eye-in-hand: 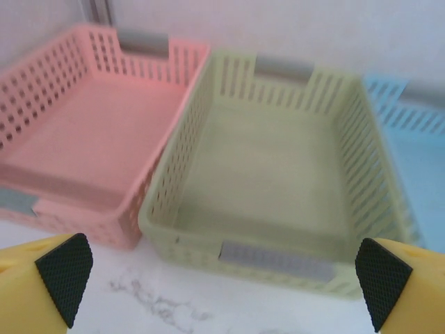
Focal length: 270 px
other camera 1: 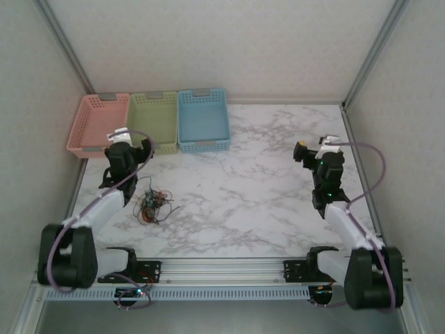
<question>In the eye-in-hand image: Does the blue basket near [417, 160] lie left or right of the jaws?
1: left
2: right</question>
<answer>2</answer>
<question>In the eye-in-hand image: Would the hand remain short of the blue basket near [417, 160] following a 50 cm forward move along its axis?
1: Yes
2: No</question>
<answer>2</answer>
